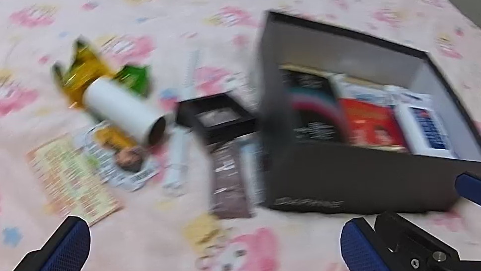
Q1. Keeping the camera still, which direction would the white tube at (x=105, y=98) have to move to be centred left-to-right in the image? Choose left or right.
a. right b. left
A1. a

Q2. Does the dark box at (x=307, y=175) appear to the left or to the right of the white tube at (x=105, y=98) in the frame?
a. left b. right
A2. b

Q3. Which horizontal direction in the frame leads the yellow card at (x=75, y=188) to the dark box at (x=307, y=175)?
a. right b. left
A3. a

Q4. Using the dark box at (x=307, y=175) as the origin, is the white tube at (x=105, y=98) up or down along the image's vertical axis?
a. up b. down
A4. a

